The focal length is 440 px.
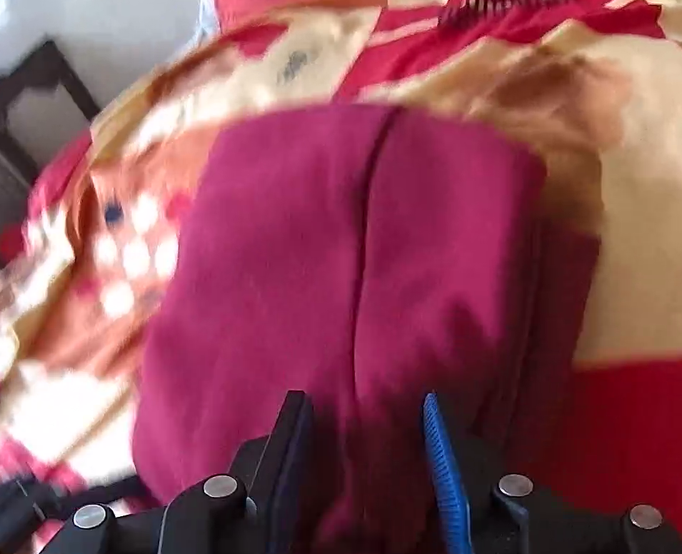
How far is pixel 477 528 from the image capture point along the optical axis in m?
0.065

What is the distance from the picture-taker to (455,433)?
9.3cm

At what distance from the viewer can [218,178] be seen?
0.225 metres

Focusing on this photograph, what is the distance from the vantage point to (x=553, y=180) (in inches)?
7.41

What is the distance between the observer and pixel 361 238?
0.546 ft

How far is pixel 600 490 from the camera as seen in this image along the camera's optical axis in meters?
0.137

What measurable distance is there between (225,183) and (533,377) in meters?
0.171

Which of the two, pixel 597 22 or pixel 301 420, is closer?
pixel 301 420

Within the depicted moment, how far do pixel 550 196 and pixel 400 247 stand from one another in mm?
84

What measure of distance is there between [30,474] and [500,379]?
9.20 inches

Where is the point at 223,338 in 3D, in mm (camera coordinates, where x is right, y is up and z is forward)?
(-48, -24, 173)

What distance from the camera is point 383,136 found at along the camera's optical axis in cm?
17.7

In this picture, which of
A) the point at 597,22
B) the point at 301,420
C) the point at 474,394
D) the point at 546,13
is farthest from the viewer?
the point at 546,13

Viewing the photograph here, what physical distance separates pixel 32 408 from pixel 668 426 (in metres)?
0.452

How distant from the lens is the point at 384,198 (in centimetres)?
16.8

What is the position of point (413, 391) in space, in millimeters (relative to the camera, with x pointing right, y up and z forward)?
(22, -35, 129)

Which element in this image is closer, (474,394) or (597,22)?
(474,394)

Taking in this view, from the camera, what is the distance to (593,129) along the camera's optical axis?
0.653 ft

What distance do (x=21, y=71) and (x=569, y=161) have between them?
1858 millimetres

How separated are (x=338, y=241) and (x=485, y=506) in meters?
0.118

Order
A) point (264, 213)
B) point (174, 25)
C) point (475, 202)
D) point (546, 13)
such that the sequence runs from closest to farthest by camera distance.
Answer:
point (475, 202)
point (264, 213)
point (546, 13)
point (174, 25)

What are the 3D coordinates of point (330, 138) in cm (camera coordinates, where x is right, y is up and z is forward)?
(-0.5, 6.2, 19.0)

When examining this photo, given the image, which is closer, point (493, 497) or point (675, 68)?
point (493, 497)
